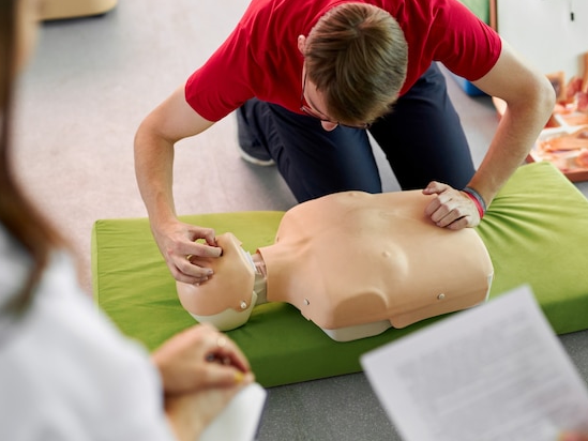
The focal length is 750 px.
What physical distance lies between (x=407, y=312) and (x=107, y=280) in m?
0.82

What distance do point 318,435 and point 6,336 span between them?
1.27 metres

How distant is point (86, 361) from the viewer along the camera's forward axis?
69 cm

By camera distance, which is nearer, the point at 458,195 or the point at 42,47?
the point at 458,195

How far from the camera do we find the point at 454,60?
72.6 inches

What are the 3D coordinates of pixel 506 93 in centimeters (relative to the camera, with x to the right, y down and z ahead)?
(55, -33, 193)

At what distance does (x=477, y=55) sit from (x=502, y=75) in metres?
0.11

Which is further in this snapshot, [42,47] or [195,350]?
[42,47]

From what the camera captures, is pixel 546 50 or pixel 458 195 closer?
pixel 458 195

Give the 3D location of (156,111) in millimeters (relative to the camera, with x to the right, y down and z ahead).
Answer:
(-347, -275, 1880)

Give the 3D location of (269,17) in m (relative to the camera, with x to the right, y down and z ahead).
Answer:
(-0.06, -0.47, 1.74)

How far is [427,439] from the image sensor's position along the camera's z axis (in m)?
1.04

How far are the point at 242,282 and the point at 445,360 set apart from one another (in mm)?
796

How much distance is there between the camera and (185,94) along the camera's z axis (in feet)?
5.95

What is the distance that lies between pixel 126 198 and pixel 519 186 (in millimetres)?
1327

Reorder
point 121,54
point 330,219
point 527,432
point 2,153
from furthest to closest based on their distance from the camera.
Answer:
point 121,54 → point 330,219 → point 527,432 → point 2,153

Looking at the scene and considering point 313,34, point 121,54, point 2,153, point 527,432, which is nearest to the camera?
point 2,153

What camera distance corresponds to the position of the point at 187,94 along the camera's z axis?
1.81 meters

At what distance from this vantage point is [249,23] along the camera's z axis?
177 centimetres

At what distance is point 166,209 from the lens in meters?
1.85

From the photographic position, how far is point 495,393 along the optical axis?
104 centimetres

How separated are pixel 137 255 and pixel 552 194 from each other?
4.08 ft

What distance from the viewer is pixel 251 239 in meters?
2.14
